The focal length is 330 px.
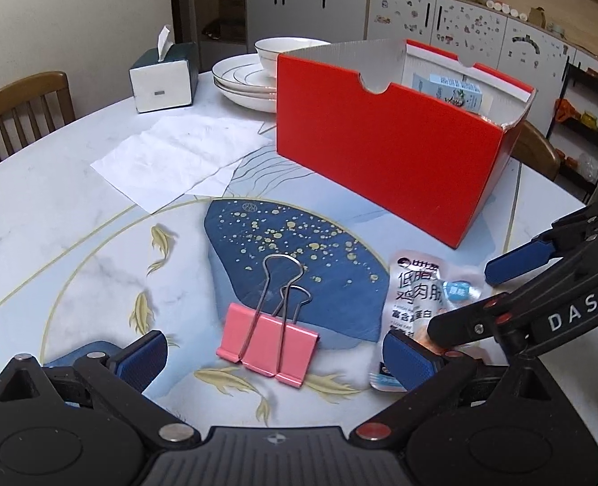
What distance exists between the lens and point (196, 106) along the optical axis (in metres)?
0.44

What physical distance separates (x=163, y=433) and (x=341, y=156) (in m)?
0.27

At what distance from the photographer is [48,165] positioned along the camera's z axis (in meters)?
0.33

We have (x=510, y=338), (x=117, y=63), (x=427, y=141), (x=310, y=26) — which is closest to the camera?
(x=510, y=338)

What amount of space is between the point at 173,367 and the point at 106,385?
0.359 feet

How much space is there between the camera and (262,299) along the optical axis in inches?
8.42

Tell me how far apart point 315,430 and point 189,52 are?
51.9 centimetres

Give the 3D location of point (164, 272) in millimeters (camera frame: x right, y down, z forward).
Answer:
(-95, 21, 225)

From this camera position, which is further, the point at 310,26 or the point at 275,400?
the point at 310,26

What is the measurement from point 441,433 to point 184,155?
13.37 inches

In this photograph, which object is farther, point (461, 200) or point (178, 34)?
point (178, 34)

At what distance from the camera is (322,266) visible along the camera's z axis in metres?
0.24

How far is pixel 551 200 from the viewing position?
1.096ft

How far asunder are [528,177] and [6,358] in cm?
57.7

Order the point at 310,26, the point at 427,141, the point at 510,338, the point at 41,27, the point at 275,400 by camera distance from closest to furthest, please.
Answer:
the point at 510,338 → the point at 275,400 → the point at 427,141 → the point at 41,27 → the point at 310,26

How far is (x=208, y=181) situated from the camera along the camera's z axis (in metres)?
0.30

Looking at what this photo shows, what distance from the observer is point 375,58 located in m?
0.39

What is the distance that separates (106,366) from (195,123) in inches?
14.49

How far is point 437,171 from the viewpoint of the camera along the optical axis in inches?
9.18

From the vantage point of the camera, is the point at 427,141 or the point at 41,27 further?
the point at 41,27

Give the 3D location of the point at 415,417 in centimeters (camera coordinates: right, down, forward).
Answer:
(2.7, 3.9, 6.6)

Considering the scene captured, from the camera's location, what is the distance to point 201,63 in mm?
2732

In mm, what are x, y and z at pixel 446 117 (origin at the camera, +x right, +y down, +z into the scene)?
(103, -87, 206)
